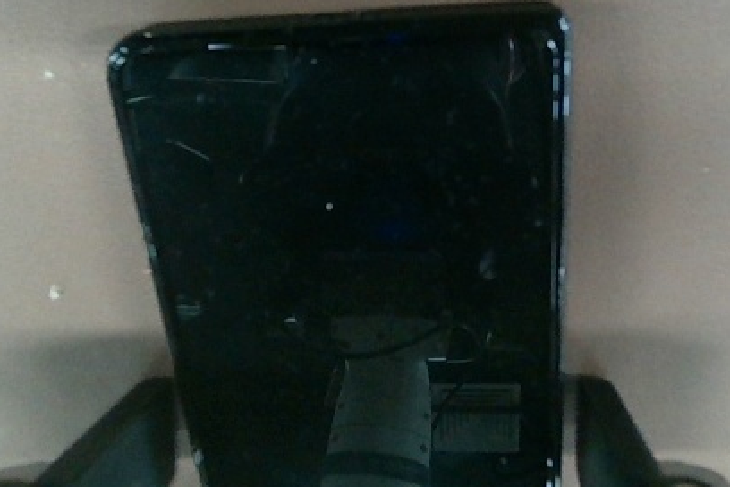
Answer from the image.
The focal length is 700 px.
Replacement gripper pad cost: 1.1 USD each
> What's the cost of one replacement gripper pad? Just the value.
1.1 USD
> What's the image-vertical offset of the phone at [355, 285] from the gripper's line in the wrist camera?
Up by 41 millimetres.
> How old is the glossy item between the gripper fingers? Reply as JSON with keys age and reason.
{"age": null, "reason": "can't tell its age from a photo"}
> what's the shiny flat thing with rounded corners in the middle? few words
Looks like a phone or tablet
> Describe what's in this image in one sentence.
A glossy black, rounded-corner slab that looks like a phone or tablet lies on a pinkish-beige surface, with dark gripper fingers at the lower left and right and reflections on its face.
